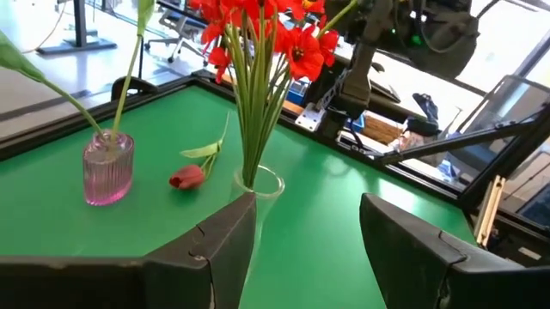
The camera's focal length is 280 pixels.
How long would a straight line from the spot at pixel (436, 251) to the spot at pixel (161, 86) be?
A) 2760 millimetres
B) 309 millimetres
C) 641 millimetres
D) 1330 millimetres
C

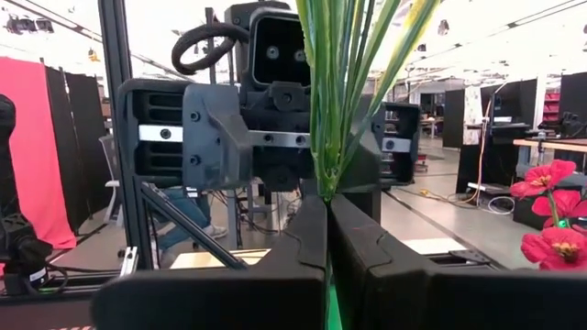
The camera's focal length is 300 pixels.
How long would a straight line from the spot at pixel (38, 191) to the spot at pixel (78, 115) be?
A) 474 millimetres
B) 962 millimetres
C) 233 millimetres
B

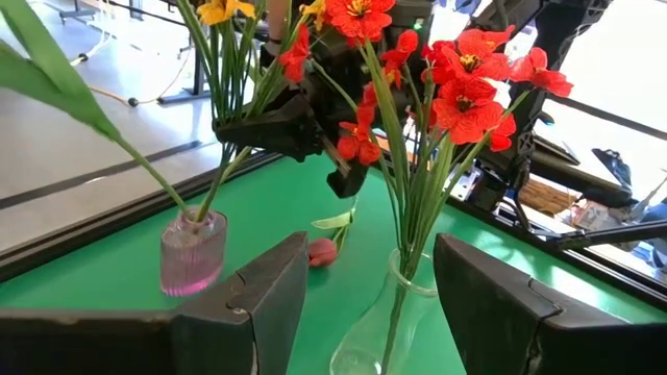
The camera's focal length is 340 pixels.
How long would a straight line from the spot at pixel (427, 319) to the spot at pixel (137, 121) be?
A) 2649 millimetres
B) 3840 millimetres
A

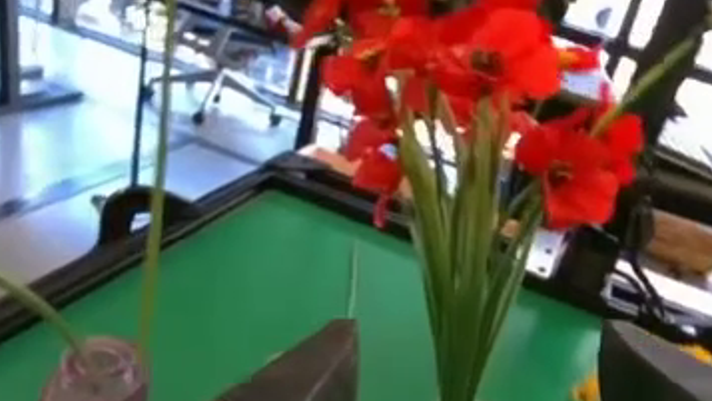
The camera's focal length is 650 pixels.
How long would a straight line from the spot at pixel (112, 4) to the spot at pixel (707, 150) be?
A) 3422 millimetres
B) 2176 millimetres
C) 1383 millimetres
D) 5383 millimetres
A

